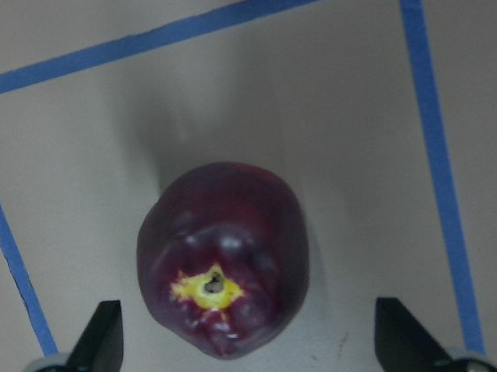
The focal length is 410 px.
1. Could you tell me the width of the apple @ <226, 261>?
7.7 centimeters
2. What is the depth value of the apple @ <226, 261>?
15.9 centimeters
